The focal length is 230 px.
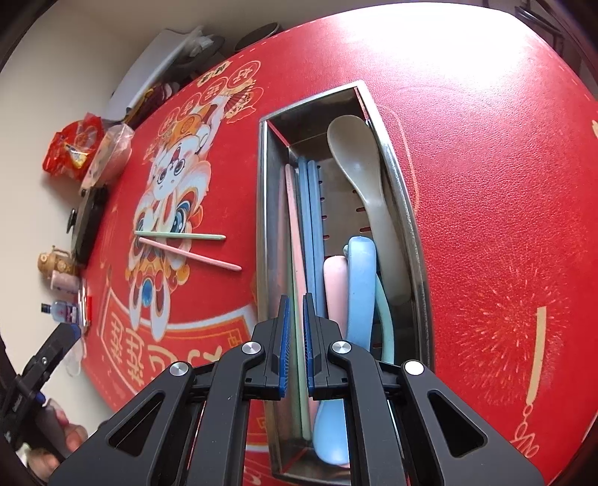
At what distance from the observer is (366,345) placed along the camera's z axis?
0.11 metres

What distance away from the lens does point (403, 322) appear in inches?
5.03

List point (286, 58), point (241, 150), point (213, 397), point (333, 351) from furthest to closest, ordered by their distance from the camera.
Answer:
1. point (286, 58)
2. point (241, 150)
3. point (333, 351)
4. point (213, 397)

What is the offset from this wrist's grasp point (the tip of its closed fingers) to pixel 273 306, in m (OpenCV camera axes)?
(-0.014, -0.001, 0.008)

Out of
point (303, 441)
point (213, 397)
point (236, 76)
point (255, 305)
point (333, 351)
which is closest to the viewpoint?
point (213, 397)

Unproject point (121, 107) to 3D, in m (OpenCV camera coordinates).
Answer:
(-0.721, -0.586, 0.621)

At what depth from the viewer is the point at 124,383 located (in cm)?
27.0

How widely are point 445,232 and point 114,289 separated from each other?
0.50 m

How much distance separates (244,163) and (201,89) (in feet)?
1.06

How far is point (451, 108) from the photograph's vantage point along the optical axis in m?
0.14

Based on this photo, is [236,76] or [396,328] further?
[236,76]

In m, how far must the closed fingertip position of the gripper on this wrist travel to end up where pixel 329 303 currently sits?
0.02

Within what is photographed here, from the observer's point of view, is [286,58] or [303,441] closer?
[303,441]

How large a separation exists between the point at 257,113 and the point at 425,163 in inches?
8.28

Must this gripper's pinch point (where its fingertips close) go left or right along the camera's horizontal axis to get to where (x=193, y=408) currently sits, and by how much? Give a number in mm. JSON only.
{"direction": "left", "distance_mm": 36}

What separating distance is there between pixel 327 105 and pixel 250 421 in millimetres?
278

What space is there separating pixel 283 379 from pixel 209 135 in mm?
330

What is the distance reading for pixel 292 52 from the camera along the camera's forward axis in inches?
10.67

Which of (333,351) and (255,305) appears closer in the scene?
(333,351)

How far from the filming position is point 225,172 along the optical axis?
0.813 ft

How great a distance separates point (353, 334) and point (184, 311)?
0.616 ft

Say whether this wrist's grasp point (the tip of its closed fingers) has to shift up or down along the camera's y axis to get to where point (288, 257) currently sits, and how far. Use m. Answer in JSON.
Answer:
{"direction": "up", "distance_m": 0.030}

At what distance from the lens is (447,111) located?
0.14m

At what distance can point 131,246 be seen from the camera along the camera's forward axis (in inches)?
12.98

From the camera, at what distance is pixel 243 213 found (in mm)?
216

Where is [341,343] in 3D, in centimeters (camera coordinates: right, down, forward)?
(1.7, 3.6, 8.1)

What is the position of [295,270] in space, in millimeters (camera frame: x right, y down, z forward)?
(0, 15, 160)
